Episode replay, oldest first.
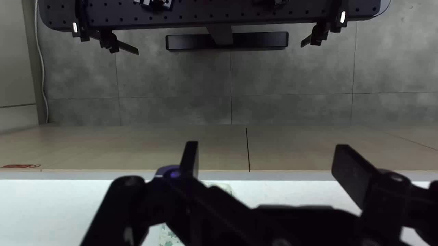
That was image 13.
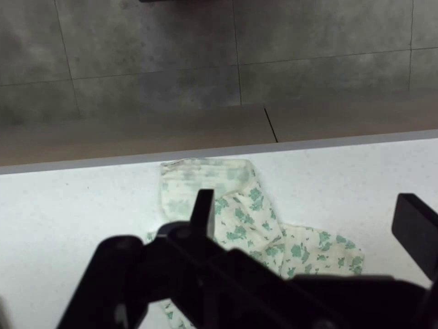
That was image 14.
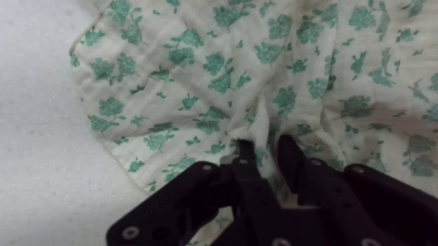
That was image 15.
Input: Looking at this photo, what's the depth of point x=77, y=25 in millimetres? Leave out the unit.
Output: 155
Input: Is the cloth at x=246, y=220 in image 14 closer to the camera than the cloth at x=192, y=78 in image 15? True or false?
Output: False
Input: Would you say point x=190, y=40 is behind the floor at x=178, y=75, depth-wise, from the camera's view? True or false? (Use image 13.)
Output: False
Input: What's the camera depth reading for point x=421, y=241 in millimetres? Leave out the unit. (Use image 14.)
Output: 132
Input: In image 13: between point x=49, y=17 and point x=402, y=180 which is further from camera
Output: point x=49, y=17
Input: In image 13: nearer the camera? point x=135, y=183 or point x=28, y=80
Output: point x=135, y=183
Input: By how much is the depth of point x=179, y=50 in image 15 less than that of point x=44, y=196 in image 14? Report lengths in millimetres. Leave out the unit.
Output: 257
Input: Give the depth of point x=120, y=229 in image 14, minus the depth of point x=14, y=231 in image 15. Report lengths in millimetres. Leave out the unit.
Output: 202
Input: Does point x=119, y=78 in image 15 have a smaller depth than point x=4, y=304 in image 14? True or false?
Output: True
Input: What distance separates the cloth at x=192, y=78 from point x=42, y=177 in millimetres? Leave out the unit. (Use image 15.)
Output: 141
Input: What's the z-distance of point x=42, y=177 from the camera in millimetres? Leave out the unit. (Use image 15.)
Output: 191
